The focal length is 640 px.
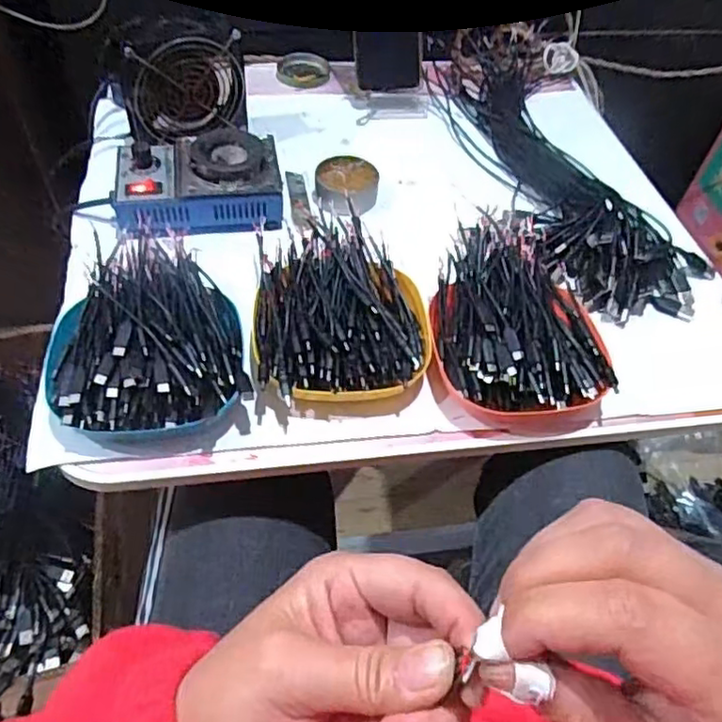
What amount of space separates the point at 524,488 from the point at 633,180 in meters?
0.408

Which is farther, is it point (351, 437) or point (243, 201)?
point (243, 201)

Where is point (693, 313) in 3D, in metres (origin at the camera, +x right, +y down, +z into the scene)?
(0.299, -0.043, 0.579)

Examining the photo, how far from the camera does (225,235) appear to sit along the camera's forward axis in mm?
550

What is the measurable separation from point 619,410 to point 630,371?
43mm

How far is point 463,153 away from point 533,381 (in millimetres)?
345

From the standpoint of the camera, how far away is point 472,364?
0.480 m

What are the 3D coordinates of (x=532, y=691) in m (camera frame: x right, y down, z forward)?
(0.048, 0.092, 0.179)

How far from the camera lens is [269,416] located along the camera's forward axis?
0.482 meters

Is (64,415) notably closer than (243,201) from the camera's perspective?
Yes

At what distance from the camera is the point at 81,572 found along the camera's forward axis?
26.93 inches

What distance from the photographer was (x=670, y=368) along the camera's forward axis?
0.548m

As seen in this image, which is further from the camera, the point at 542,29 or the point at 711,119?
the point at 711,119

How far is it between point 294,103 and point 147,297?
0.392 metres

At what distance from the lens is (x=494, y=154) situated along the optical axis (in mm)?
711

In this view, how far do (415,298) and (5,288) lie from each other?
839 mm

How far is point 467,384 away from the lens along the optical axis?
18.64 inches

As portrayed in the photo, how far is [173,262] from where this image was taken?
1.669 ft

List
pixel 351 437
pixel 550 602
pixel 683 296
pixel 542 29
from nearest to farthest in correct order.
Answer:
pixel 550 602, pixel 351 437, pixel 683 296, pixel 542 29

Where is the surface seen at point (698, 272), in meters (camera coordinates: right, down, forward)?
(0.317, -0.084, 0.606)

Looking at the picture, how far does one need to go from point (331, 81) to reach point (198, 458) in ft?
1.779

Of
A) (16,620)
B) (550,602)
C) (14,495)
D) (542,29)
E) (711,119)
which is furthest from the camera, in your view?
(711,119)

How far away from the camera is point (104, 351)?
451mm
